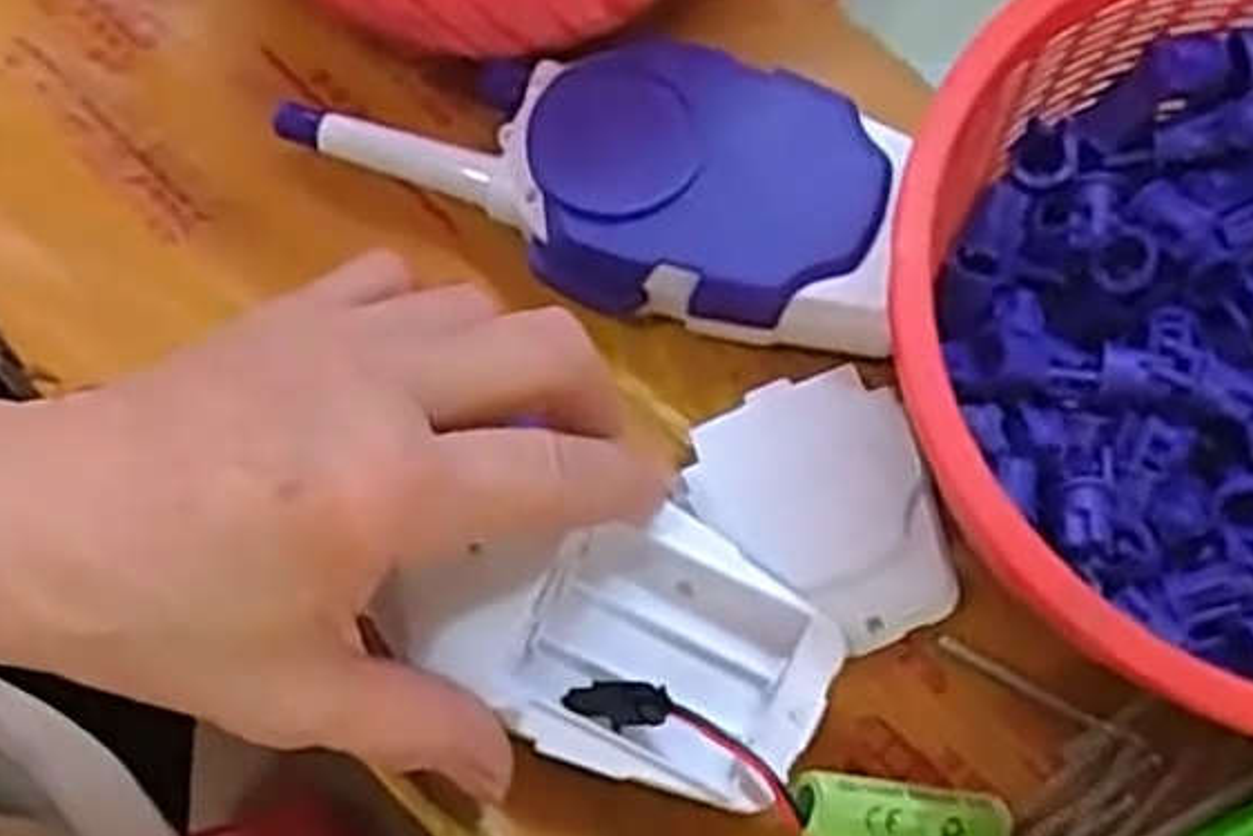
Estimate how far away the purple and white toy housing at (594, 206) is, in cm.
35.1
